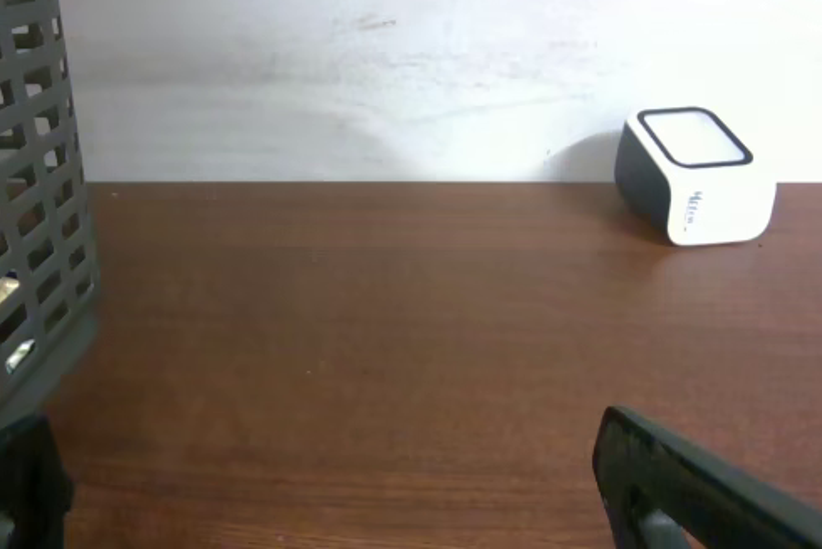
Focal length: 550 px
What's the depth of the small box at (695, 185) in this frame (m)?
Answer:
Close to 0.450 m.
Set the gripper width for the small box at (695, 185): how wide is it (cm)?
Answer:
Best guess: 14.6 cm.
